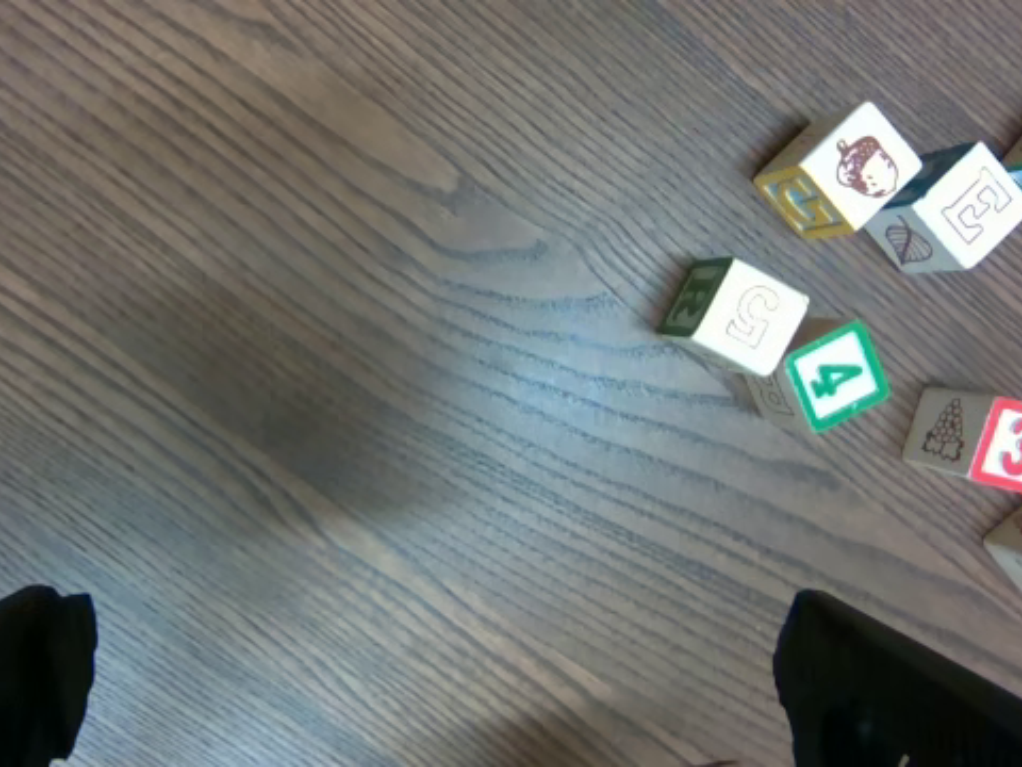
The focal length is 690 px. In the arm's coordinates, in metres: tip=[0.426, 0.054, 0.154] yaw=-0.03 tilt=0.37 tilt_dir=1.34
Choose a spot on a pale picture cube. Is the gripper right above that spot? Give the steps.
Pale picture cube: at (963, 205)
Spot straight below the gripper: (372, 438)
Error right in the picture ≈ 0.193 m
Error up in the picture ≈ 0.083 m
Picture right, in the arm's axes = (cos(yaw), sin(yaw)) = (cos(-0.03), sin(-0.03)) = (1.000, -0.030)
Picture up, in the arm's axes = (-sin(yaw), cos(yaw)) = (0.030, 1.000)
Move = error right · picture right + error up · picture up = 0.193 · (1.000, -0.030) + 0.083 · (0.030, 1.000) = (0.195, 0.077) m
Target = tip + move = (0.426, 0.054) + (0.195, 0.077) = (0.621, 0.131) m
Length of the move = √(0.195² + 0.077²) = 0.210 m
Lined up (within 0.02 m)? 0.210 ≥ 0.02, so no
